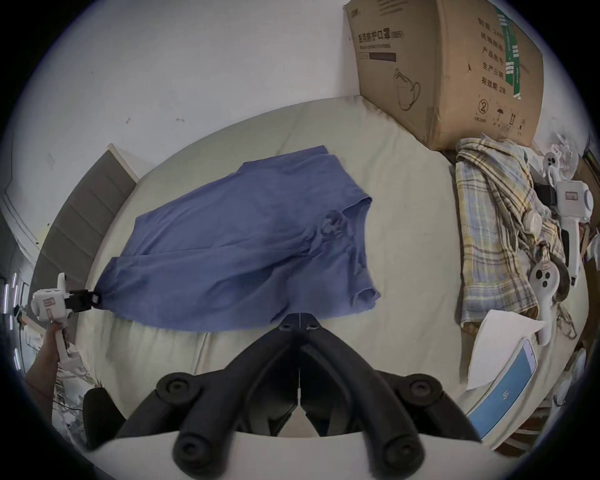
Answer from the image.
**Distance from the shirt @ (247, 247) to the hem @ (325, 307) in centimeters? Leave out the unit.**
13.9

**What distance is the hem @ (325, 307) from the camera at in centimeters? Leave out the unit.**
18.8

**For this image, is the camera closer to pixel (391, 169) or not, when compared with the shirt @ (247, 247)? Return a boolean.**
False

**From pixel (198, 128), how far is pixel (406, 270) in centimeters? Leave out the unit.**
108.3

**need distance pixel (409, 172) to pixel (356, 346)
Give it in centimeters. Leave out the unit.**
30.0

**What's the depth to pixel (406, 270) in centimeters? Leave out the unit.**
18.8

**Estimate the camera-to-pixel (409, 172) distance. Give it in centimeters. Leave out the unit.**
27.4

